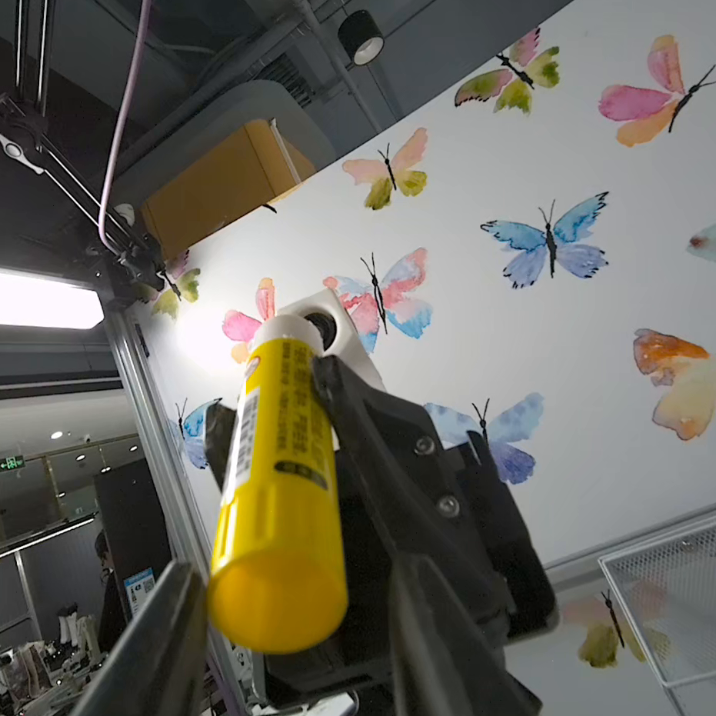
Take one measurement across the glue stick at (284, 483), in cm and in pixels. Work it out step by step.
Actual span ~ 2.3 cm
Endpoints: (226, 476), (337, 490)
Apparent span = sqrt((337 - 226)**2 + (490 - 476)**2) = 112 px
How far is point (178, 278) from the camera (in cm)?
79.4
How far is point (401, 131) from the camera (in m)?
0.712
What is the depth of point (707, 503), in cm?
53.3
